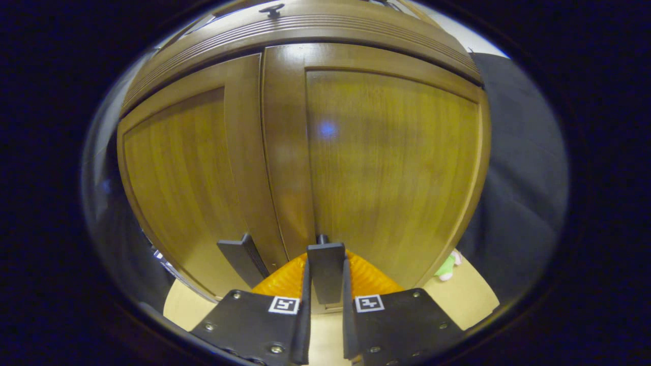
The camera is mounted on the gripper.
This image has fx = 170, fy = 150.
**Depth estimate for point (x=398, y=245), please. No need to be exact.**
Around 182 mm.

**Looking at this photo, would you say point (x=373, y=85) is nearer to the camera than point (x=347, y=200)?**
Yes.

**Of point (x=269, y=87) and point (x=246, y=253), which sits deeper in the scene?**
Point (x=246, y=253).

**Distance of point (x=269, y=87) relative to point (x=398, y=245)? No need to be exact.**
Around 230 mm.

